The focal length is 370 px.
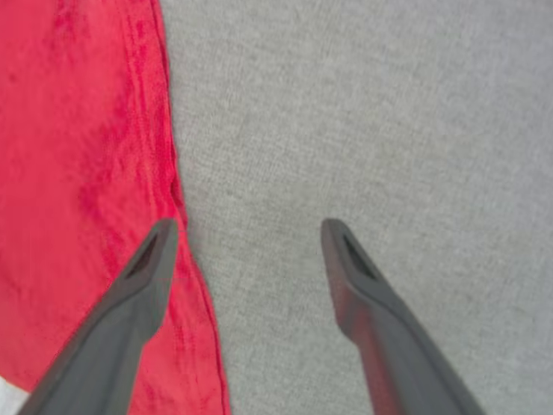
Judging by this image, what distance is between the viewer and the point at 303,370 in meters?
0.202

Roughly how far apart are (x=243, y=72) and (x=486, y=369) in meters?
0.208

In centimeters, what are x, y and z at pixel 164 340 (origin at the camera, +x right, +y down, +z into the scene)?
(-6.0, 7.1, 19.0)

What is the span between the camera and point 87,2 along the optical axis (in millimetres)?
176

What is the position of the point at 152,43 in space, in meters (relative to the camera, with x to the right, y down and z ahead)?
(-0.063, -0.083, 0.180)

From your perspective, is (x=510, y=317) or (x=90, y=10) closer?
(x=90, y=10)

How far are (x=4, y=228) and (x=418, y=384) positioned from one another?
0.197 metres

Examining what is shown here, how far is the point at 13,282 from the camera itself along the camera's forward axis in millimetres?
174

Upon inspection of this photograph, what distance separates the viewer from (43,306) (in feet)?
0.581

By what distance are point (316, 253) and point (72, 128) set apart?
5.53 inches

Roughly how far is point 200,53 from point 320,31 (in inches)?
2.52

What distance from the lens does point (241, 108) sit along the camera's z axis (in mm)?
189

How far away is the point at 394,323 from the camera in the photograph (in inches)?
3.03

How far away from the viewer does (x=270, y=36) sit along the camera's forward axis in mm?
191

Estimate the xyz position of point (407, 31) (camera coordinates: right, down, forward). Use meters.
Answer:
(0.069, -0.094, 0.201)

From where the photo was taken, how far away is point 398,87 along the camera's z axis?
0.200m

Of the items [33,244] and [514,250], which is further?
[514,250]

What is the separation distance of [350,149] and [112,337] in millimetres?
157

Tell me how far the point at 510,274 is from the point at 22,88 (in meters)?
0.276

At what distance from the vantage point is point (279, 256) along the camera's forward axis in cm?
19.7
